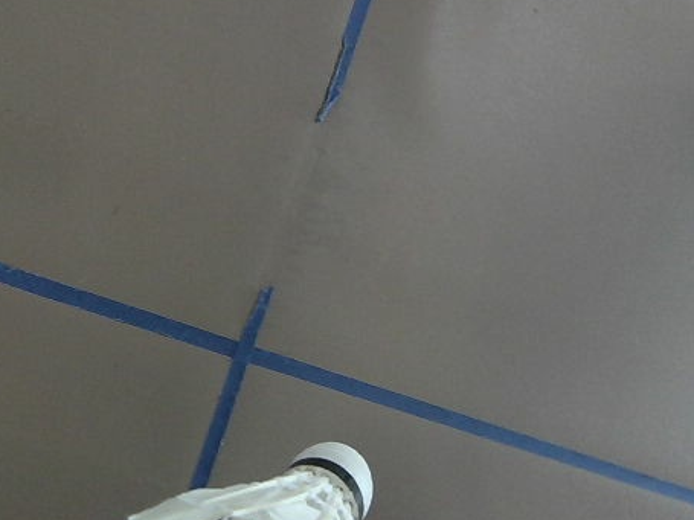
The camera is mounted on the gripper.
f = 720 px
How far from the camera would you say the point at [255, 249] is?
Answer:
Somewhere near 41.6 centimetres.
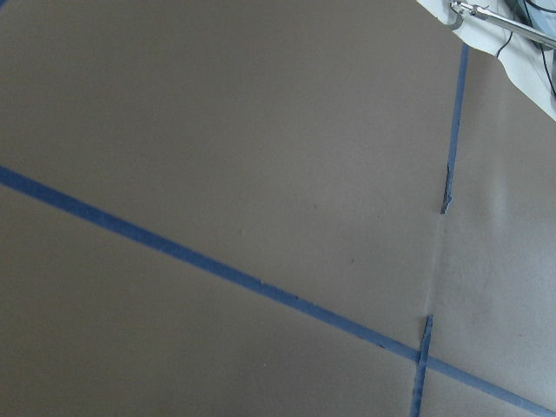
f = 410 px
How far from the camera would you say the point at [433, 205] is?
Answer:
Somewhere near 40.7 centimetres.
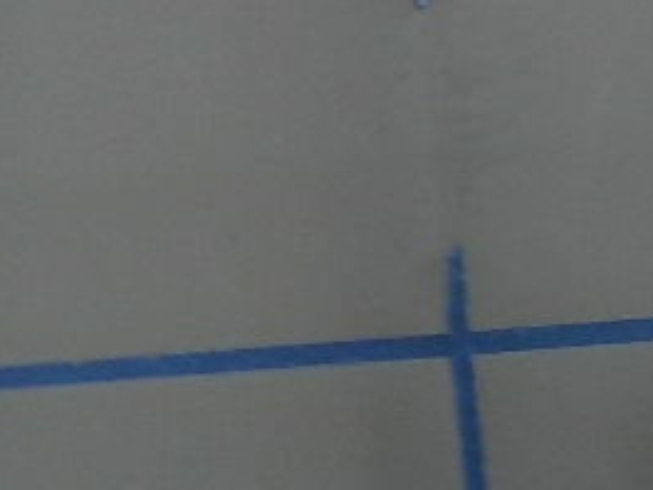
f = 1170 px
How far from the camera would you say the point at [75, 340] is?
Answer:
Somewhere near 51.0 centimetres.
